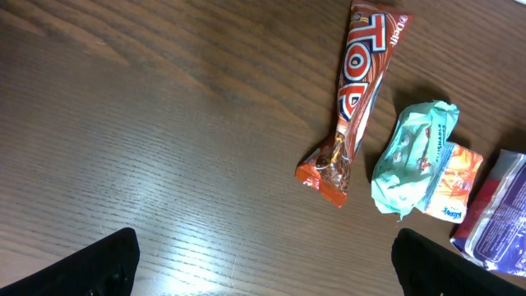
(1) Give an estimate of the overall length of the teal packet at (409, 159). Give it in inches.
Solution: 4.5
